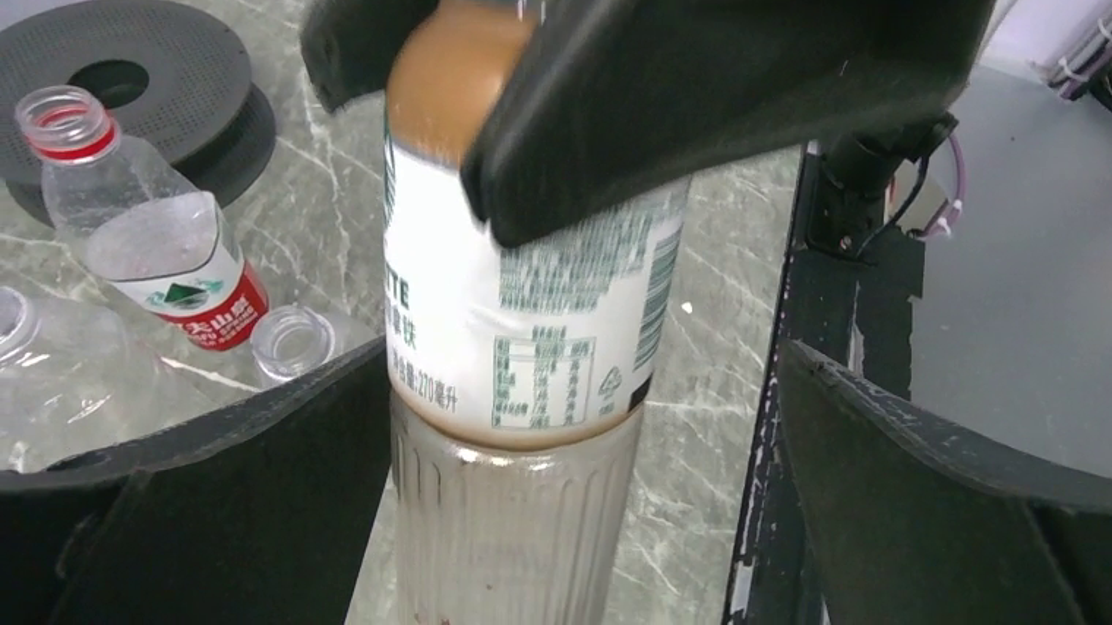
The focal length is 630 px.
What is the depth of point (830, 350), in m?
0.521
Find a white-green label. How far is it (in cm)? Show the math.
Position in the image: (527, 324)
Edge pixels: (386, 278), (663, 316)
Size in the image = √((663 − 386)² + (316 − 278)²) = 280 px
True size ≈ 4.7 cm
Depth = focal length × true size ÷ size in the image = 630 × 4.7 ÷ 280 = 10.6 cm
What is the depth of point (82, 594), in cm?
6.0
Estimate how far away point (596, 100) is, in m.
0.073
